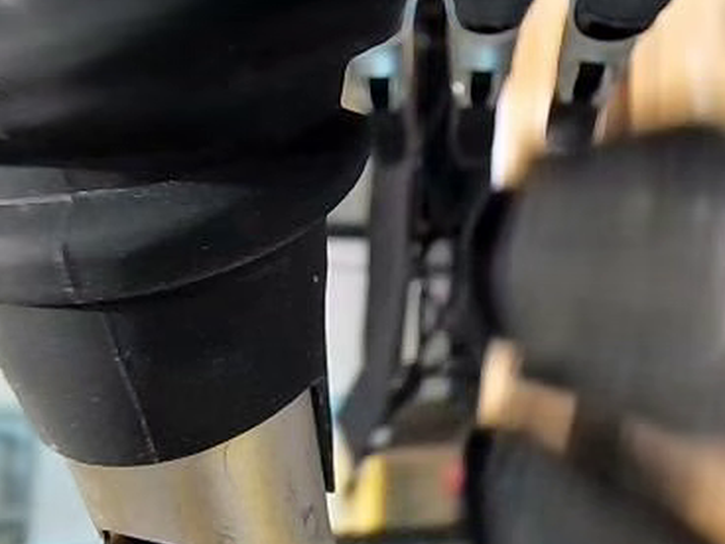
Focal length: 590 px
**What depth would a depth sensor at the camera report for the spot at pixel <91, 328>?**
0.069 metres.

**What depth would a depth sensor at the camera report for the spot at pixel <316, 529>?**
0.097 metres.

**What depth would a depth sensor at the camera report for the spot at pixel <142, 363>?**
0.072 metres.

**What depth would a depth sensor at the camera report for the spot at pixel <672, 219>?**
0.180 metres.

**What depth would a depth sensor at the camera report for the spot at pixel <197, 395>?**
0.076 metres.

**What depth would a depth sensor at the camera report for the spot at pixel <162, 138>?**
0.054 metres.

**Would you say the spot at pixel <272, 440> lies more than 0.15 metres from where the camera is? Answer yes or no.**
no

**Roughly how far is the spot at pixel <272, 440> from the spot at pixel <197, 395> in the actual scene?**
Around 0.014 metres.

